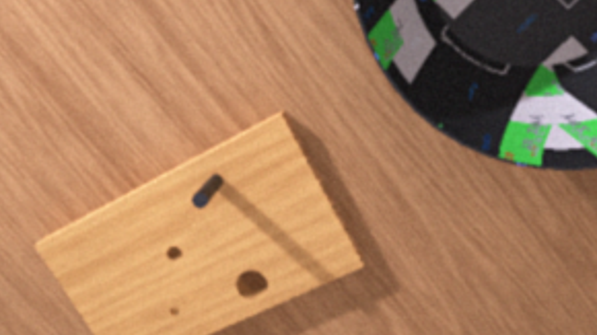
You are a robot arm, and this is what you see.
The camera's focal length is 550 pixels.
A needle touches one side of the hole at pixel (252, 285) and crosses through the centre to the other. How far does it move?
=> 22 millimeters
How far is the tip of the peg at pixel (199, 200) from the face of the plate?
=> 41 millimeters
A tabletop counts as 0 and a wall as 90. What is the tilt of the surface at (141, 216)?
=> 0°
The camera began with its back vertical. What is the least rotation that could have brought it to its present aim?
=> 75°
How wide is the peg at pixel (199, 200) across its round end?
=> 9 millimeters
